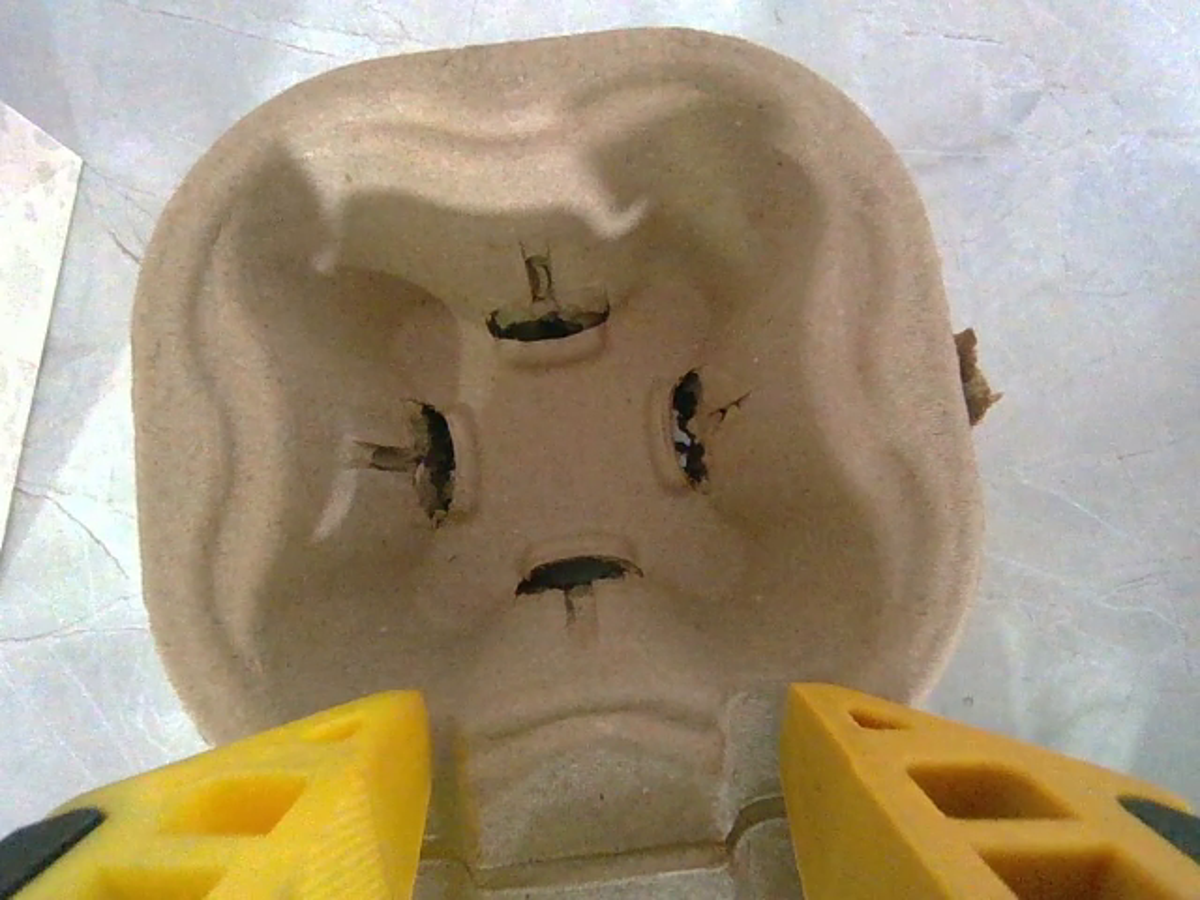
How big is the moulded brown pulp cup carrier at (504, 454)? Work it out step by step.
Actual size ≈ 10.3 cm
Edge pixels: (140, 494), (962, 404)
Apparent size = √((962 - 140)² + (494 - 404)²) = 827 px
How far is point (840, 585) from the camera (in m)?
0.098
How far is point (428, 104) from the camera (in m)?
0.100
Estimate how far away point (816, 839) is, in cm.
8.0
